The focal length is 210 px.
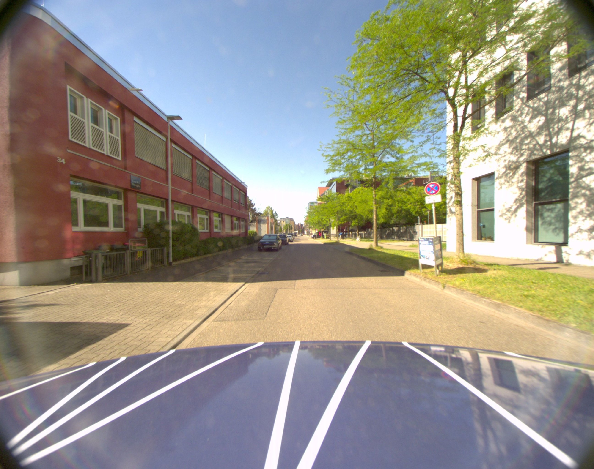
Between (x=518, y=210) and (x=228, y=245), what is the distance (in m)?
18.6

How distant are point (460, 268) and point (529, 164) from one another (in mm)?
6672

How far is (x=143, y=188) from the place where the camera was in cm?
1041

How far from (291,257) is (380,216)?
63.5ft

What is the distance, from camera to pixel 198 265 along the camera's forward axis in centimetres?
1114

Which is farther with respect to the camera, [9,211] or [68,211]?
[68,211]

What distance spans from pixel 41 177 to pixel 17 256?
242 centimetres

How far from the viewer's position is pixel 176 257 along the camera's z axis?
1037cm

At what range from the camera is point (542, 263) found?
8.88 metres

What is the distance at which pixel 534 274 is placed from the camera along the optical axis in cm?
693

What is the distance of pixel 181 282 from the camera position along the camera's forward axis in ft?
23.8

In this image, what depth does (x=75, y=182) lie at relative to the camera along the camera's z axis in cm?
758

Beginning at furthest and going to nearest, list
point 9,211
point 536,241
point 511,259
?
point 511,259
point 536,241
point 9,211

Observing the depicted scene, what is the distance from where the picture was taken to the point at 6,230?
6.03 m

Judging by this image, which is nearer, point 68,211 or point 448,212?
point 68,211

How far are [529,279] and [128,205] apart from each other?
15.5m

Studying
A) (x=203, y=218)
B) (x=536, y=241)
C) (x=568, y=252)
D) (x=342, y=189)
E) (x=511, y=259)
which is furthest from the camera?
(x=342, y=189)

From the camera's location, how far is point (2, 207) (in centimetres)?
602

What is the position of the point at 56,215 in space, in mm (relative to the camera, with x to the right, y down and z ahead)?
(-7755, -670, 6679)

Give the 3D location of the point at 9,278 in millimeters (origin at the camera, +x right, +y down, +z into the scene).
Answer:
(-8475, 1215, 6114)

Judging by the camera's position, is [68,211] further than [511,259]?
No

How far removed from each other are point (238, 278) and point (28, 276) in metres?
6.04

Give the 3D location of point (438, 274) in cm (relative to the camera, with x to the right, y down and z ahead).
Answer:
(496, 132, 737)
